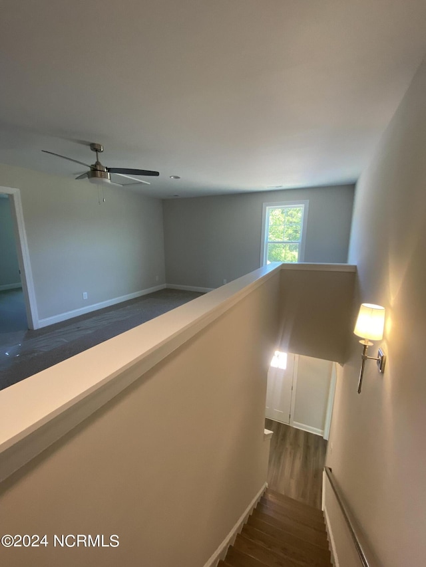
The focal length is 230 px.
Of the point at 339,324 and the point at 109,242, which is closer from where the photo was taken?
the point at 339,324

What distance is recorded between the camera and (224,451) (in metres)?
1.85

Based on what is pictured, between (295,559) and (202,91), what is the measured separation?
12.6ft

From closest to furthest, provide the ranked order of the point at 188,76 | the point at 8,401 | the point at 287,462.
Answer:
1. the point at 8,401
2. the point at 188,76
3. the point at 287,462

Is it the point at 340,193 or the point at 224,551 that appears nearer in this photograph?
the point at 224,551

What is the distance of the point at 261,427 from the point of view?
114 inches

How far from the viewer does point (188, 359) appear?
3.89 feet

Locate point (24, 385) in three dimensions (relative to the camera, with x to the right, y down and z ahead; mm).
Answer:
(-511, 276, 631)

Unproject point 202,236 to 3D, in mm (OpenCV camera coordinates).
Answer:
(-290, -1229, 6148)

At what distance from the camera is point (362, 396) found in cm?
206

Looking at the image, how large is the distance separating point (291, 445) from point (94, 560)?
5.16 metres

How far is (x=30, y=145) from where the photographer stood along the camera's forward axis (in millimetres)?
2639

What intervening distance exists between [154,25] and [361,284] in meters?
2.76

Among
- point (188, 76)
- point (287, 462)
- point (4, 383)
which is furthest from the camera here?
point (287, 462)

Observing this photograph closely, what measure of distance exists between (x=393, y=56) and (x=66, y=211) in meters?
4.61

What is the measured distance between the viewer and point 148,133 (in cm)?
235

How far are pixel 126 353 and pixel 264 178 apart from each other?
402cm

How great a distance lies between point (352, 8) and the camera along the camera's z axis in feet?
3.39

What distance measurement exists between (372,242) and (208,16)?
219 centimetres

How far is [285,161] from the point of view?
10.2 feet

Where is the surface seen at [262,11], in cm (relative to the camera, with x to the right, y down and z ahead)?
(22, -123, 105)

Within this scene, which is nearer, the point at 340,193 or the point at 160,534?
the point at 160,534

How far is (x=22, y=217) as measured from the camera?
3582 mm
